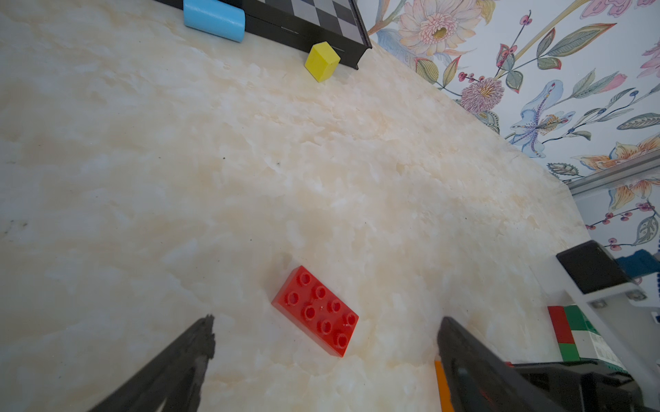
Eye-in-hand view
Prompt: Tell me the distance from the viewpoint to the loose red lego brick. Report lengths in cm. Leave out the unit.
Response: 17.6

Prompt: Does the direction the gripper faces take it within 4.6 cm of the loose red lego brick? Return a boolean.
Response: false

